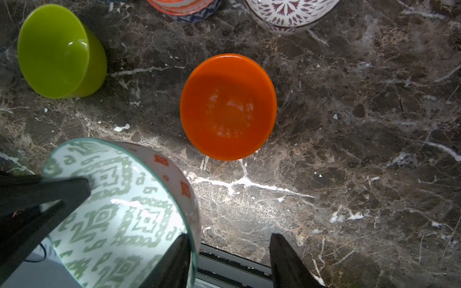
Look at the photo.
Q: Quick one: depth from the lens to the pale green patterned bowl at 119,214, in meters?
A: It's 0.14 m away.
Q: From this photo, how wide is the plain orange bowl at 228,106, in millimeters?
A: Just about 111 mm.
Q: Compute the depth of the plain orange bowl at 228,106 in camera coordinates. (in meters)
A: It's about 0.22 m away.
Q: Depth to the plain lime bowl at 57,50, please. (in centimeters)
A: Estimated at 25 cm.
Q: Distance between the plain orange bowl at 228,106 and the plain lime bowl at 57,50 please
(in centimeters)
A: They're about 28 cm apart.
